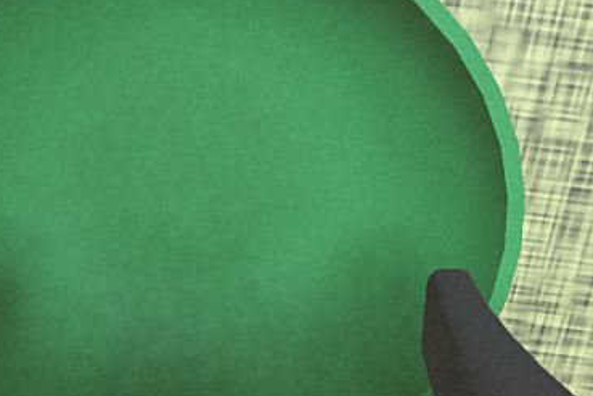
From the current fingertip position, the bowl located at (190,181) is reached by moving 4 mm left, 1 mm up and 47 mm forward.
For the fingertips to be even with the surface at (116,189), the arm must advance 47 mm.
Taken left-right from the claw, the surface at (116,189) is located 20 mm left.
